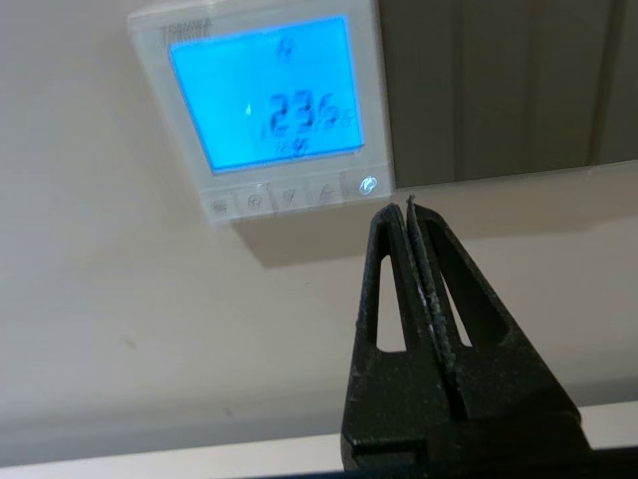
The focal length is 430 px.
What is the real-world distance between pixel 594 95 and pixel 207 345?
0.796 feet

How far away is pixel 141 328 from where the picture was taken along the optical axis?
0.862ft

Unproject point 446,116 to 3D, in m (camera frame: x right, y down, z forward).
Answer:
(0.051, -0.049, 0.168)

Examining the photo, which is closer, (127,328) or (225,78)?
(225,78)

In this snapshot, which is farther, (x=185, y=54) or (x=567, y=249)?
(x=567, y=249)

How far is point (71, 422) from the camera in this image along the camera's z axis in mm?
323

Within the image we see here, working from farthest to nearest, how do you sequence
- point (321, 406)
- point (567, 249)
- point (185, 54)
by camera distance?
1. point (321, 406)
2. point (567, 249)
3. point (185, 54)

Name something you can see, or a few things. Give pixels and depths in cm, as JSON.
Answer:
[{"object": "dark grey switch plate", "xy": [520, 86], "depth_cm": 16.0}, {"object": "panel", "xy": [264, 100], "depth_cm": 16.3}, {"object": "end button", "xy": [368, 185], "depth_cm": 18.1}]

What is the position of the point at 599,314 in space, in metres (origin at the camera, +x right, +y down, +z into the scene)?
(0.169, 0.045, 0.244)

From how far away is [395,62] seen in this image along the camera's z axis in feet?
0.519

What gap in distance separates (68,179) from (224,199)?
0.254 ft

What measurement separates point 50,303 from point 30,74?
0.433 feet

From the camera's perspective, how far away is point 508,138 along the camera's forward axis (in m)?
0.171

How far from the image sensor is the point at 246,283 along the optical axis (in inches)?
9.41

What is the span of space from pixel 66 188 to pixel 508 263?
224 millimetres

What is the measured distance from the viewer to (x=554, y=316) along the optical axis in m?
0.246

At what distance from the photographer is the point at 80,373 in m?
0.290

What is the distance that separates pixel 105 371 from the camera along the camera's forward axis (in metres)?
0.288
